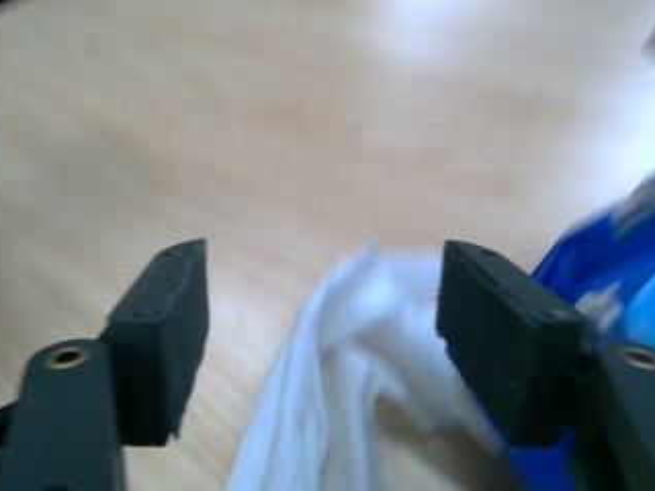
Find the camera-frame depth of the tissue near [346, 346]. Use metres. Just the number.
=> 0.168
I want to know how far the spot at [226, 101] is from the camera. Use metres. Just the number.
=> 0.281
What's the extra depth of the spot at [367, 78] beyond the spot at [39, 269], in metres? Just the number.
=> 0.082
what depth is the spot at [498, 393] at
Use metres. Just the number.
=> 0.078
